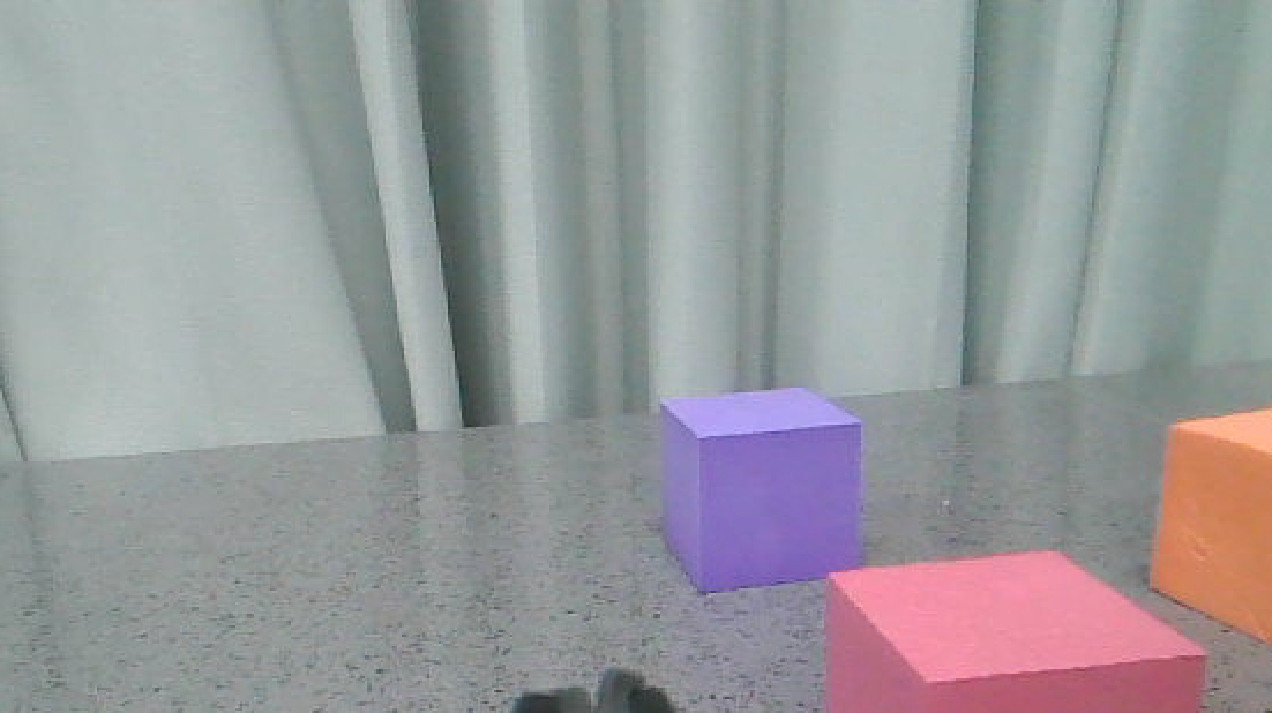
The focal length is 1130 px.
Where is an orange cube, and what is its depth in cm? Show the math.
Pixel: (1240, 531)
Edge pixels: (1238, 414), (1238, 628)
Size in pixels = 628 - 414 = 214 px
Real size ~ 7.0 cm
Depth = focal length * real size / size in pixels = 1130 * 7.0 / 214 = 37.0 cm
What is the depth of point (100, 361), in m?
0.621
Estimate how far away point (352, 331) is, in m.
0.637
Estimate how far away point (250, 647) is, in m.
0.390
